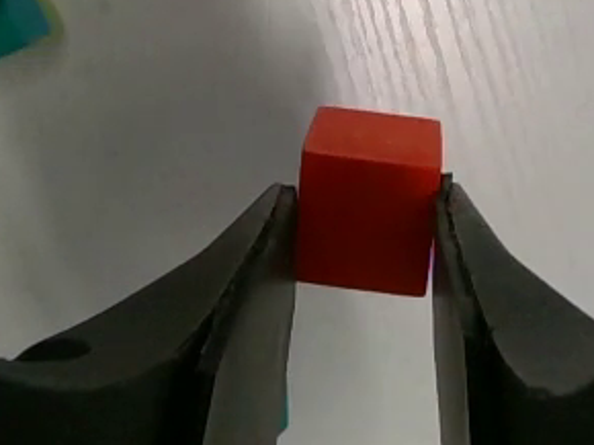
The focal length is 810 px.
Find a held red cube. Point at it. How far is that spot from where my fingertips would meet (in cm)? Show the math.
Where the fingertips would meet: at (365, 202), depth: about 14.9 cm
Held red cube: at (369, 199), depth: about 14.0 cm
Forward = object depth - fingertip depth = 14.0 - 14.9 = -0.9 cm
Right of the fingertips: about 0.1 cm
Down from the fingertips: about -0.1 cm
Straight-line distance = sqrt(forward^2 + right^2 + down^2) = sqrt((-0.9)^2 + 0.1^2 + (-0.1)^2) = 0.9 cm
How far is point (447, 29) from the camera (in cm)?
23.3
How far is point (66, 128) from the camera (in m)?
0.222
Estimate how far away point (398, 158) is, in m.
0.140
